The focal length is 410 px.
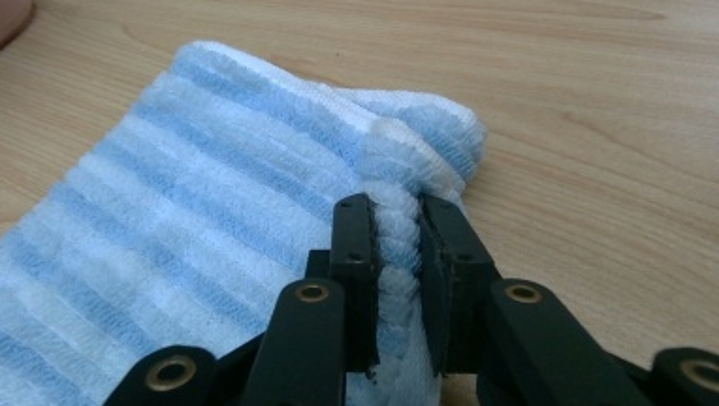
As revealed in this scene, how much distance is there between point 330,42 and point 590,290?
0.132m

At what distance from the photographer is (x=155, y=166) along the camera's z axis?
12.1 centimetres

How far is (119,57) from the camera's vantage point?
18.8cm

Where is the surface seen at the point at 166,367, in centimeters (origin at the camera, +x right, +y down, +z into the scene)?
(-2.7, 2.3, 5.7)

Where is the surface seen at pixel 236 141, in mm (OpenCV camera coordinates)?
(-35, -17, 114)

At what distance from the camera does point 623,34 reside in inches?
5.81

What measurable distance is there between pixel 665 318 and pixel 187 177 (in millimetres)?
129

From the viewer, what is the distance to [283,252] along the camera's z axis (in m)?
0.096

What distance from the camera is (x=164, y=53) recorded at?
0.184m

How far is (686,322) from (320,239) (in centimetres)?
9.0

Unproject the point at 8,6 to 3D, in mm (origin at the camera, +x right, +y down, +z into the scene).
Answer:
(-177, -99, 203)

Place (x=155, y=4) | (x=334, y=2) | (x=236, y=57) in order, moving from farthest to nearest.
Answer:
(x=155, y=4), (x=334, y=2), (x=236, y=57)

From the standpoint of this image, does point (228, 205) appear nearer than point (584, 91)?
Yes

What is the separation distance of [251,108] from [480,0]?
111mm

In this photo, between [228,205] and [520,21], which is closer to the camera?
[228,205]

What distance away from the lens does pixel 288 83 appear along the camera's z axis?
0.115m

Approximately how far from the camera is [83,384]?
3.52 inches

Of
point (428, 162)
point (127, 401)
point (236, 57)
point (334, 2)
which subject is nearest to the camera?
point (127, 401)

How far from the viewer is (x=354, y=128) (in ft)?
0.332

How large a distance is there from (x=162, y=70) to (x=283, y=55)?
0.181ft

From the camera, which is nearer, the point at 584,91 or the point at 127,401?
the point at 127,401

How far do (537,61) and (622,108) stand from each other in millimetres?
33

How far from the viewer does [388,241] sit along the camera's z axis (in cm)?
9.1
